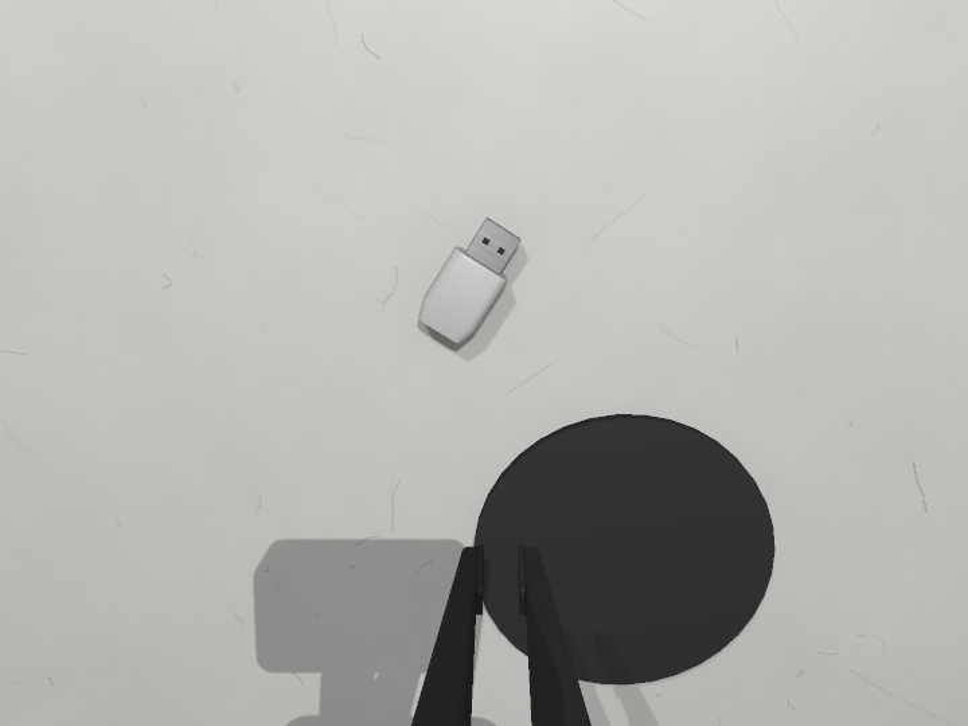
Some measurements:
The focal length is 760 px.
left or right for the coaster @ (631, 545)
The answer is right.
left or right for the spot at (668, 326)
The answer is right.
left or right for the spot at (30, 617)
The answer is left.
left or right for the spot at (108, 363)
The answer is left.
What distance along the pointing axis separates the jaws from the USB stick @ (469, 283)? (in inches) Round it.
3 inches ahead.
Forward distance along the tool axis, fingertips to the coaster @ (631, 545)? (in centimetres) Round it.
8 centimetres forward.
